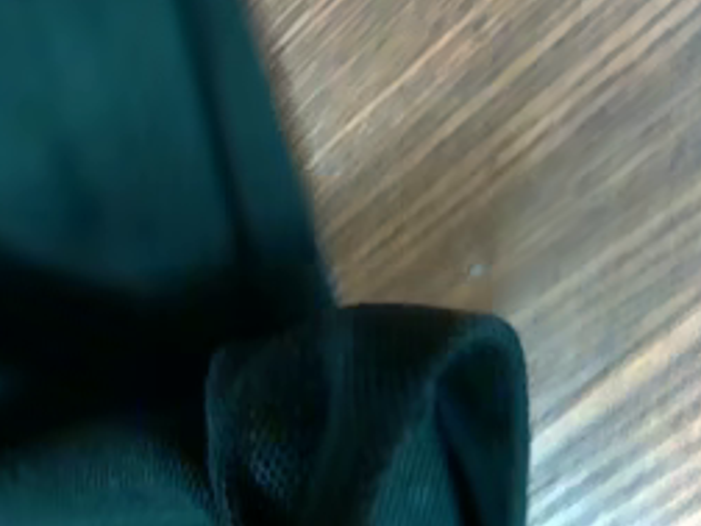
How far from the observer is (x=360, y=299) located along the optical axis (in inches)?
5.72

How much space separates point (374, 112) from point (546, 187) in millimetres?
28

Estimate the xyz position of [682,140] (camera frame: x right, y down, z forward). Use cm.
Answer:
(4.7, -1.8, 13.1)

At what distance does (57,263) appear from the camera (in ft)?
0.480

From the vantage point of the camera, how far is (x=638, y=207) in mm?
134

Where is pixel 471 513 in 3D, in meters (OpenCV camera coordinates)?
(0.019, 0.040, 0.146)

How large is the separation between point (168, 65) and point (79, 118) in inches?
0.66

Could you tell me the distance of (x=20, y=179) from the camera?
14.2cm

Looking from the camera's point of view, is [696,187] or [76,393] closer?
[696,187]

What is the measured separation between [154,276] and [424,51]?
0.056 m

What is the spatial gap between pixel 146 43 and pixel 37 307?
0.048 meters

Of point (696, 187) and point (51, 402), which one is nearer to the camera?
point (696, 187)

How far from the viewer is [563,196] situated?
13.6cm

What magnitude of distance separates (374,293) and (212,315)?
2.6cm

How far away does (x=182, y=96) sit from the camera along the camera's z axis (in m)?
0.137

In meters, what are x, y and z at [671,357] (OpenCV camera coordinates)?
(0.049, 0.014, 0.140)

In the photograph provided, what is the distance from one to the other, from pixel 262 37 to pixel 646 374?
7.8cm

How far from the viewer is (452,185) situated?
13.8 centimetres

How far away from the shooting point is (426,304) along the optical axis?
144mm

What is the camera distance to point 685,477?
14.6cm
